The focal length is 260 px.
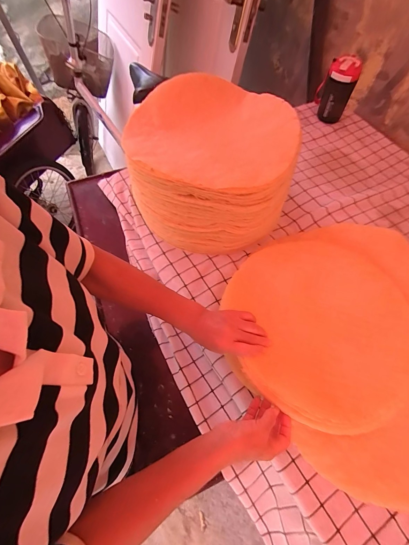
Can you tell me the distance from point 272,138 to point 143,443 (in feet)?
2.068

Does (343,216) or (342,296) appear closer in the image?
(342,296)

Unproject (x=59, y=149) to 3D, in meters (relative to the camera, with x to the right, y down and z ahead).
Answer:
(-0.745, -0.630, 1.415)

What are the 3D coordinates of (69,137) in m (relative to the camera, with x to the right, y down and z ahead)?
(-0.699, -0.697, 1.432)

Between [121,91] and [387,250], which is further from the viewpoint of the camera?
[121,91]

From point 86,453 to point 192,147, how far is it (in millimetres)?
529

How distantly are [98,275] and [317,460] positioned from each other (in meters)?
0.458

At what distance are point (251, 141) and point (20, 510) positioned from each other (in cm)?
60.7

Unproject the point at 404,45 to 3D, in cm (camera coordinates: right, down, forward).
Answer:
(59.8, -66.9, 78.2)

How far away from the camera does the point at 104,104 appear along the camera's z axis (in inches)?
62.48

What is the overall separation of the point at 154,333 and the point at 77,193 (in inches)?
19.02

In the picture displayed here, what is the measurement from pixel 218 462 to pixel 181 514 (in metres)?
0.950

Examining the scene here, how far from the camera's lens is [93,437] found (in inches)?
9.54

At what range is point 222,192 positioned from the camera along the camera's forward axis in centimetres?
46.6

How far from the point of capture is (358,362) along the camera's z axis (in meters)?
0.435

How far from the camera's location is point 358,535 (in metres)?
0.337

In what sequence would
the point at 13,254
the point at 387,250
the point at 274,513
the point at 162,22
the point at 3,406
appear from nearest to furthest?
the point at 3,406
the point at 13,254
the point at 274,513
the point at 387,250
the point at 162,22

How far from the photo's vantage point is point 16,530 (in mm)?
159

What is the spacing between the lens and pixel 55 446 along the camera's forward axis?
0.198 metres

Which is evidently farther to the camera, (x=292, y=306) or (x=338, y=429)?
(x=292, y=306)

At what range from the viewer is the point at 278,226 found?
64.9 centimetres

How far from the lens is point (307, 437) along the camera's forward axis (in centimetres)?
39.4

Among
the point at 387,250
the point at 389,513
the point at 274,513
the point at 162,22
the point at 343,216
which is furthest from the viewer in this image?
the point at 162,22
